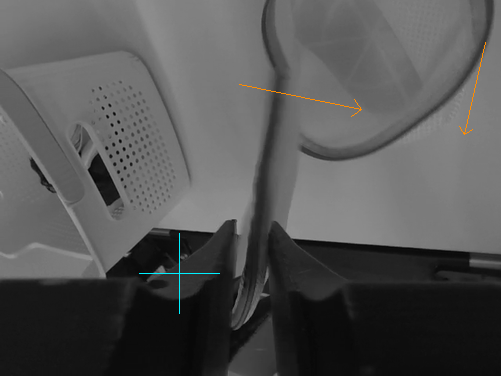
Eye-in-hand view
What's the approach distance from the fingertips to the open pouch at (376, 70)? 7.4 inches
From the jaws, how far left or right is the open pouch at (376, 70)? right 4.8 inches
